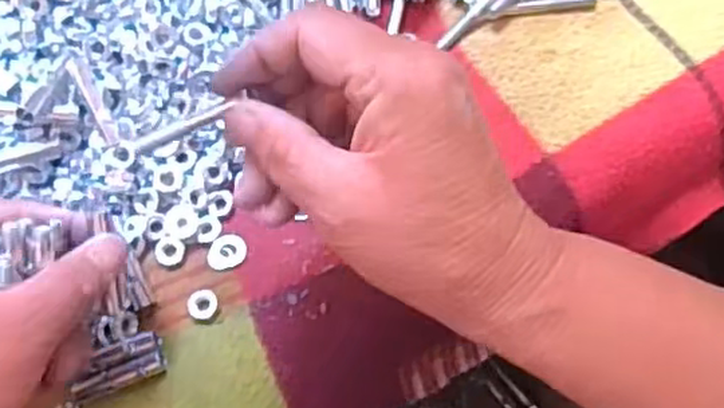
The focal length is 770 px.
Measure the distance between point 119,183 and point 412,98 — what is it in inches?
7.45

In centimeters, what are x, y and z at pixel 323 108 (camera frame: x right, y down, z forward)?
(-1.4, -3.6, 28.7)

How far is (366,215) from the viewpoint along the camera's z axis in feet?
0.802

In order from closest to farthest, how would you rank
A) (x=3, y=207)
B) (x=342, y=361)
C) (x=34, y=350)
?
(x=34, y=350) → (x=3, y=207) → (x=342, y=361)

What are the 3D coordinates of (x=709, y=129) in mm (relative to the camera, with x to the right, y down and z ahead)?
(183, -39, 403)

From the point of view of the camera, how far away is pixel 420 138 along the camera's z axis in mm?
239

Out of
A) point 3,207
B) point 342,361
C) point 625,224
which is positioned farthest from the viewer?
point 625,224

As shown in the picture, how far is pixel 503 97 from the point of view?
39.9 centimetres

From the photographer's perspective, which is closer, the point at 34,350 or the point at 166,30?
the point at 34,350

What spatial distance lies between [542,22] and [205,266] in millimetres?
218

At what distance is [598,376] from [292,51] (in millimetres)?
148

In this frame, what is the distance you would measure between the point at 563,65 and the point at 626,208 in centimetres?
8.2

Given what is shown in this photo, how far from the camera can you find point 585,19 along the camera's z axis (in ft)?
1.358

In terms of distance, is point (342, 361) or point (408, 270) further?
point (342, 361)

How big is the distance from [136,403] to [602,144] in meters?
0.259

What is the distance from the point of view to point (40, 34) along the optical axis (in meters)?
0.375

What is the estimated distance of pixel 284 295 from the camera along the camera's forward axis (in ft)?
1.182

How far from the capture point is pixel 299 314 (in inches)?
13.98

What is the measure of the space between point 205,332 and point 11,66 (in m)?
0.160

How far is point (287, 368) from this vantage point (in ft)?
1.158

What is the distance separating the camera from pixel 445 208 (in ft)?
0.792

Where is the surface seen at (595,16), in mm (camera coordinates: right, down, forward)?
(126, -101, 414)

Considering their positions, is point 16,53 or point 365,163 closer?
point 365,163
